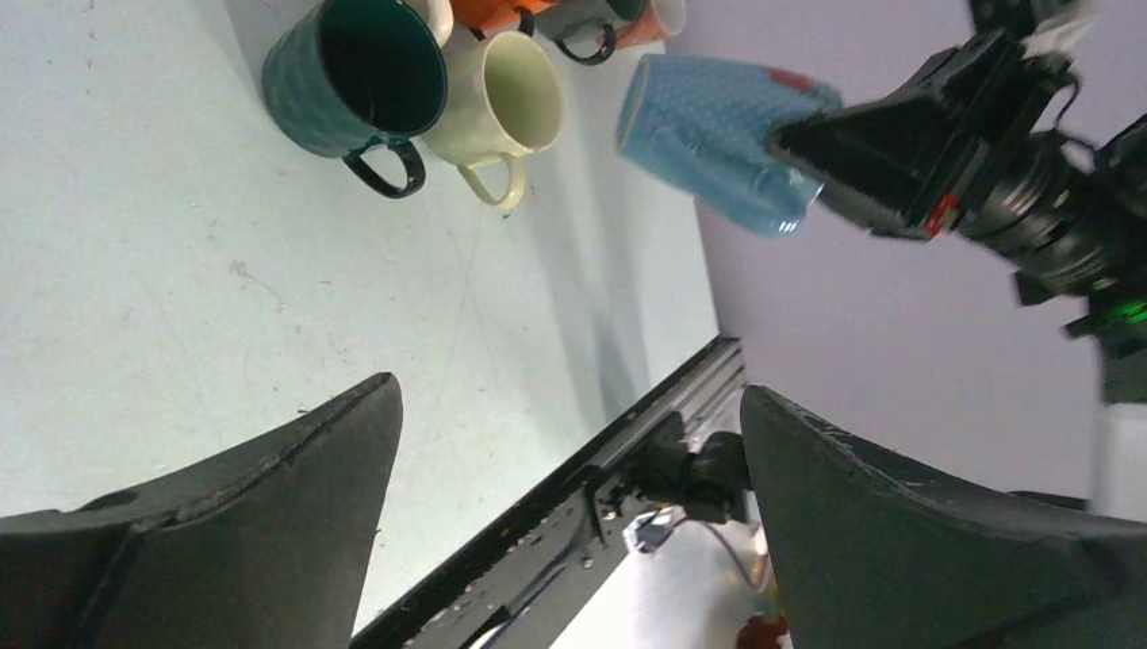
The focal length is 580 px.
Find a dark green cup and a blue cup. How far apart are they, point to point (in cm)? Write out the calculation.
Dark green cup: pixel (352, 68), depth ≈ 41.0 cm
Blue cup: pixel (702, 108), depth ≈ 29.0 cm
Gap in the image plane ≈ 23.5 cm
Depth gap = 41.0 - 29.0 = 12.0 cm
Straight-line distance = √(gap in the image plane² + depth gap²) = √(23.5² + 12.0²) = 26.4 cm
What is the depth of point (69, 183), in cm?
29.7
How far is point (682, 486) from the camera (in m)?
0.625
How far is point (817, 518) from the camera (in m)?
0.097
